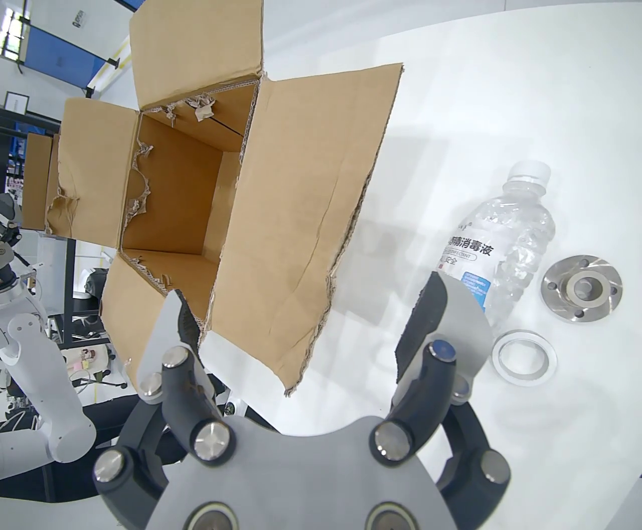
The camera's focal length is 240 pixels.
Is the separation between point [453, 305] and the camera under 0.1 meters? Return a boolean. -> True
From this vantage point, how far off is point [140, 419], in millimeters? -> Roughly 71 millimeters from the viewpoint.
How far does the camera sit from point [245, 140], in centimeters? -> Somewhere near 21.5 centimeters.
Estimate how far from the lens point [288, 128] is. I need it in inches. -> Its depth is about 7.2 inches.
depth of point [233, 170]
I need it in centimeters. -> Approximately 46.9 centimeters.
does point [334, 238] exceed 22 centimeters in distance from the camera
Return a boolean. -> False
